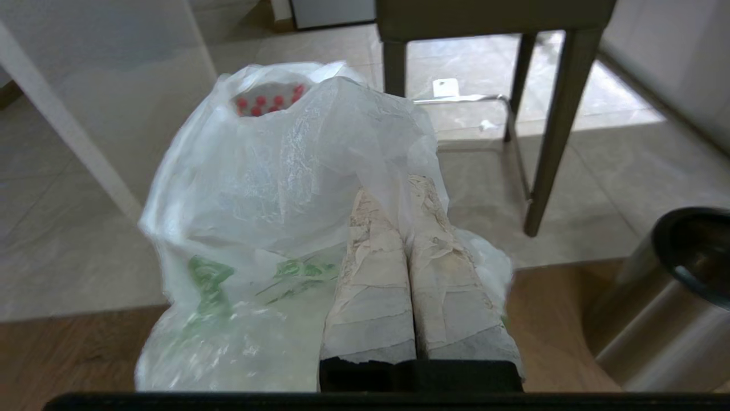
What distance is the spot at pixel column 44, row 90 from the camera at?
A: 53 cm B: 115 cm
A: 53 cm
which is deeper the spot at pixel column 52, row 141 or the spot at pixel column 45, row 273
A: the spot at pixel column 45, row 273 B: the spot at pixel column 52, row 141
B: the spot at pixel column 52, row 141
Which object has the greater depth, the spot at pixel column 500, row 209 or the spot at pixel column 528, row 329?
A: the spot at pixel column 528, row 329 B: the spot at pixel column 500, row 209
B: the spot at pixel column 500, row 209
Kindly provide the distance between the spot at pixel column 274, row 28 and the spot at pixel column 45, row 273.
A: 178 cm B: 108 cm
A: 178 cm
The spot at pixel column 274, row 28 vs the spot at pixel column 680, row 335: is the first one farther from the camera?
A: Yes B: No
A: Yes
